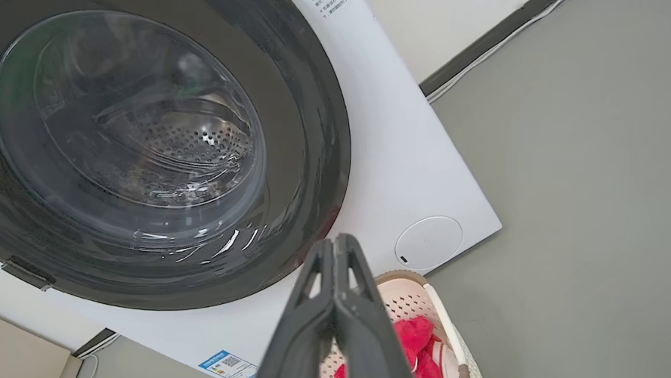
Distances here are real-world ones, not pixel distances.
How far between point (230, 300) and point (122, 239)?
183 mm

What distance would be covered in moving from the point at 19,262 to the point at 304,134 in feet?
1.415

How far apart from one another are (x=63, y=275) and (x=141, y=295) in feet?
0.356

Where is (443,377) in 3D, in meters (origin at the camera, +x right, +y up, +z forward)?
(0.149, -0.258, 0.494)

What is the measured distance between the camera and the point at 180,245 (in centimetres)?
55.1

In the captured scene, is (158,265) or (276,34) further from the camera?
(158,265)

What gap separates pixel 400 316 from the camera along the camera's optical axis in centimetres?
56.2

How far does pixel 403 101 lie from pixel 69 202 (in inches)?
18.81

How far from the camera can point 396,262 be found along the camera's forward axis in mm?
648

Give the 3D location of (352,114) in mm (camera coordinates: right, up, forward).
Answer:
(22, 97, 493)

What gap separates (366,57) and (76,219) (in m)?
0.454

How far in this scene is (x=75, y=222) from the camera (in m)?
0.517

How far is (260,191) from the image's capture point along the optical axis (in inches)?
20.16

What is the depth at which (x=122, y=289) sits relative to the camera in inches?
21.38

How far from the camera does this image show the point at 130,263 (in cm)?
54.4

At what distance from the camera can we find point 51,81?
1.445ft

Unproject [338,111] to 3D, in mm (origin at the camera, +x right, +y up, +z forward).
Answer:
(3, 91, 448)

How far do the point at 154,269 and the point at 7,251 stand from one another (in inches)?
7.32

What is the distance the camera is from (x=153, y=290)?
54.9 cm
